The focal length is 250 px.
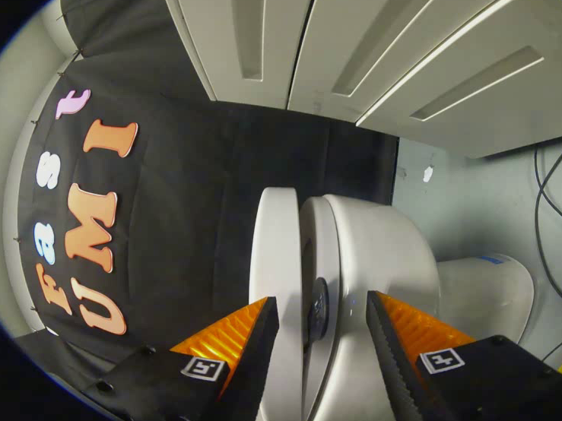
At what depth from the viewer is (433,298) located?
0.531 ft

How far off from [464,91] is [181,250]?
95.3cm

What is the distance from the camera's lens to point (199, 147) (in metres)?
0.881

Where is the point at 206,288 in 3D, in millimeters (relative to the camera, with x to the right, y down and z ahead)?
(-293, 340, 887)

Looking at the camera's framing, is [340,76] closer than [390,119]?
Yes

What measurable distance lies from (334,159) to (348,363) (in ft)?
2.782

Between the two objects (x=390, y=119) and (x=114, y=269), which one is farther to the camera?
(x=114, y=269)

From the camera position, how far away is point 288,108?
34.9 centimetres

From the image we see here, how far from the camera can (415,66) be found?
0.176 m

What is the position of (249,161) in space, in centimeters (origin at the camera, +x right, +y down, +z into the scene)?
(-12.0, -20.2, 88.8)

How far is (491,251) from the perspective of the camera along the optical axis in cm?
35.0

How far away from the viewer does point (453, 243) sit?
48.1 cm

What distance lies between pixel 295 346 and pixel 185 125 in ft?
3.143

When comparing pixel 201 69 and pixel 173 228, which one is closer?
pixel 201 69

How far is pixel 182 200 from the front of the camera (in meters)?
0.878

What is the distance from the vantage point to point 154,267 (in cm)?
87.4

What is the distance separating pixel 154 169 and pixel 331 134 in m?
0.706

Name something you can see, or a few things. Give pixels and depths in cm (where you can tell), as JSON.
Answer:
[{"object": "black booth cloth", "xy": [220, 167], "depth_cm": 88.4}, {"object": "seat", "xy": [319, 242]}, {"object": "toilet lid", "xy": [276, 250]}]
